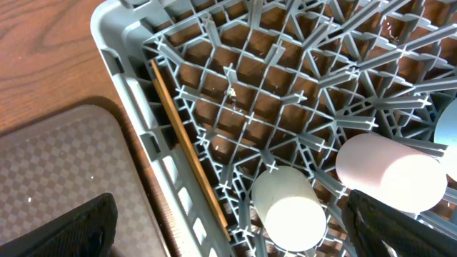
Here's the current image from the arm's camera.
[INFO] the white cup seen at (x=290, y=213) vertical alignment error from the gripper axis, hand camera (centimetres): down 9.5
